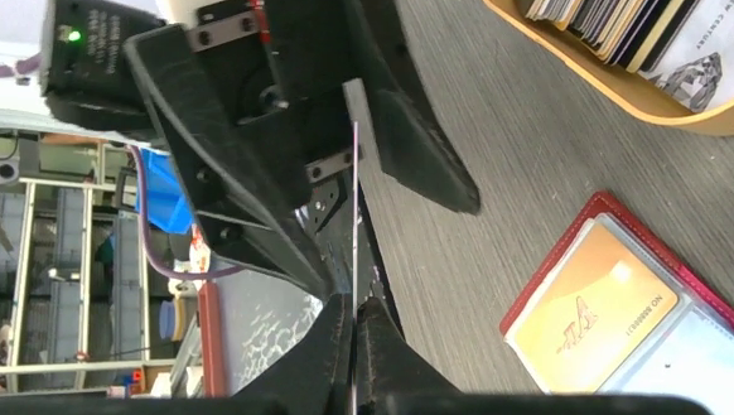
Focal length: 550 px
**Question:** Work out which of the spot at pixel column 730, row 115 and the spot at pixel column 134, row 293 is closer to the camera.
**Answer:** the spot at pixel column 730, row 115

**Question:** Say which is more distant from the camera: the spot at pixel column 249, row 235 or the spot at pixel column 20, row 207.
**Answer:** the spot at pixel column 20, row 207

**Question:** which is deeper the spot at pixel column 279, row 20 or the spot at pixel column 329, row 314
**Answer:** the spot at pixel column 279, row 20

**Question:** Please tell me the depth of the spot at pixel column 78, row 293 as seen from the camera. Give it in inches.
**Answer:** 147.8 inches

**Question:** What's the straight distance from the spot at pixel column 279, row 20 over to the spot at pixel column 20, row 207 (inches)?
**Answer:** 175.3 inches

